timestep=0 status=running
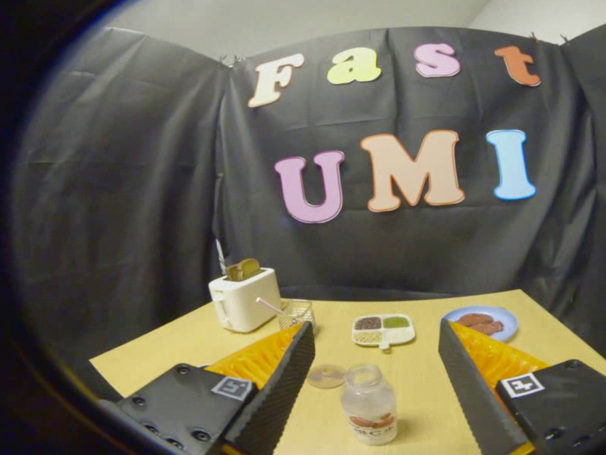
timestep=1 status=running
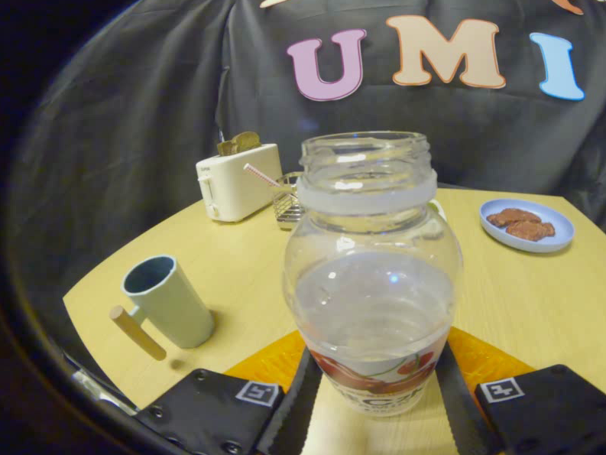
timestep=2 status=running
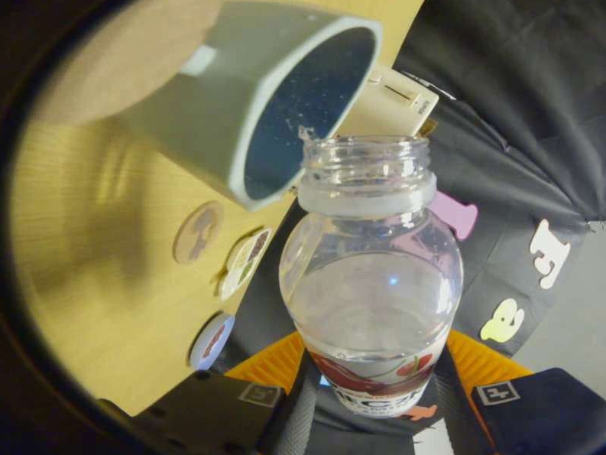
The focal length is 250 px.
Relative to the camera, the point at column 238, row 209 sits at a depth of 35.0 centimetres.
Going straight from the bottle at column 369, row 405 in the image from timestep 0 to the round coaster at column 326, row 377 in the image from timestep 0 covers 25.5 centimetres.
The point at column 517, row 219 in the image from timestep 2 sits 72.7 centimetres from the camera.
